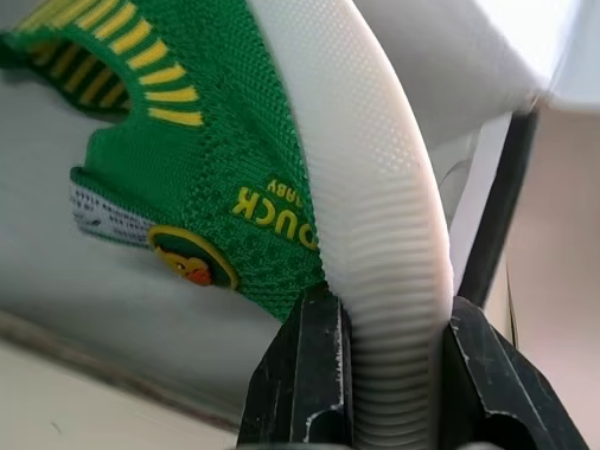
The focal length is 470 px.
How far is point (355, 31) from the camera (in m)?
0.08
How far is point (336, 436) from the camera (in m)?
0.06
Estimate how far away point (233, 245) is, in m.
0.10
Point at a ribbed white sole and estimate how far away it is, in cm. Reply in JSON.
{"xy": [383, 294], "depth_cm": 7.7}
